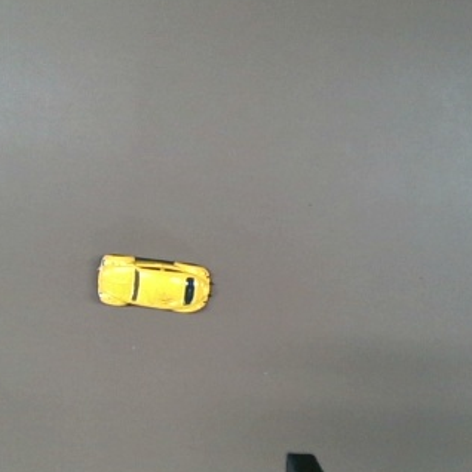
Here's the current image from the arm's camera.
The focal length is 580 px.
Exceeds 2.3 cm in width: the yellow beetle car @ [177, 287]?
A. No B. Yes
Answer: B
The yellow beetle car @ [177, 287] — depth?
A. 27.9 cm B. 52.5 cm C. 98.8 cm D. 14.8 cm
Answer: B
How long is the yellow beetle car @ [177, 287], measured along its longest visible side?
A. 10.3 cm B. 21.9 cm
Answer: A
